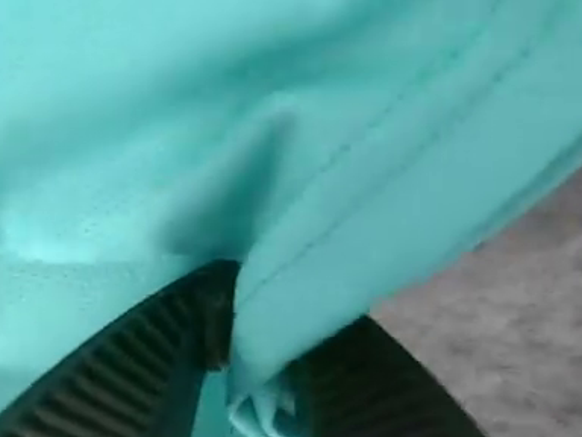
more distant of the spot at pixel (369, 419) / the spot at pixel (75, 228) = the spot at pixel (75, 228)
distance camera to the spot at pixel (482, 358) = 0.13 meters
Euclidean distance the spot at pixel (319, 29) to the spot at pixel (75, 228) = 0.06 meters
